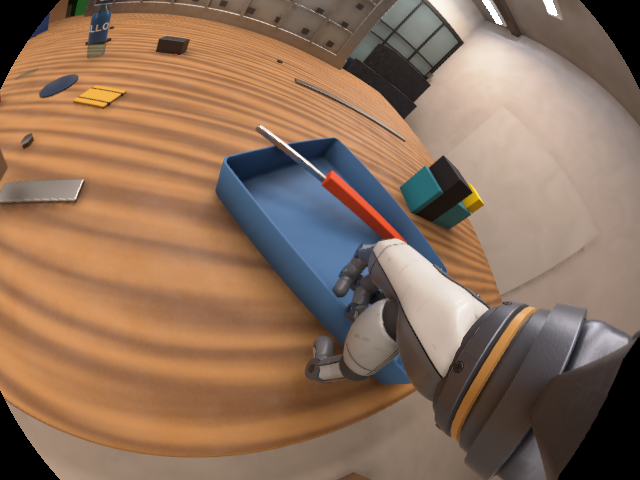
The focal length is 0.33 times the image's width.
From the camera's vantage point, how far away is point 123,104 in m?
0.182

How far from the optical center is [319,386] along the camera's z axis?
17.0cm

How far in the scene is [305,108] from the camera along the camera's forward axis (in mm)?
456

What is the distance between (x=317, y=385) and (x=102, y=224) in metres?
0.257

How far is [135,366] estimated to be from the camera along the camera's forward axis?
97 mm

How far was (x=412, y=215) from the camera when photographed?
0.459m

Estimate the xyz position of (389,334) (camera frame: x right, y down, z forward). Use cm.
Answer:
(3.2, 4.3, 8.8)

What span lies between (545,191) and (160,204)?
8.529 ft

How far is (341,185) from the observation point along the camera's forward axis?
256 millimetres

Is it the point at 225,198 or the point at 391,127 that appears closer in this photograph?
the point at 225,198

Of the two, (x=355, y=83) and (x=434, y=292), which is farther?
(x=355, y=83)

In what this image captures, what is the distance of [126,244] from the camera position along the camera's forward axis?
135 mm

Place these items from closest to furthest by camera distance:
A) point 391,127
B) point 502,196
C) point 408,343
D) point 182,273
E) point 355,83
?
1. point 408,343
2. point 182,273
3. point 391,127
4. point 355,83
5. point 502,196

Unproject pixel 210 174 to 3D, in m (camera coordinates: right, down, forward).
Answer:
(-0.130, -0.078, 0.222)

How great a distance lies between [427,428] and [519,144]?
2.820 meters

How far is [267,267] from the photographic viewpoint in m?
0.208

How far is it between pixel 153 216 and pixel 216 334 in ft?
0.415

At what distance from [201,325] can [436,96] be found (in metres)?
3.692

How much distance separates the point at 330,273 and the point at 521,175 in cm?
248.4

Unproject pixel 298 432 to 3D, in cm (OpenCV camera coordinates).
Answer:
(-1.9, 17.2, 13.5)

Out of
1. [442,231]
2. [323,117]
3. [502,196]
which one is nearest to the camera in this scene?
[323,117]

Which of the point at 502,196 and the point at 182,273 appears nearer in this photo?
the point at 182,273

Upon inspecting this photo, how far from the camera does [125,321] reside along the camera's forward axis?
10.9 cm
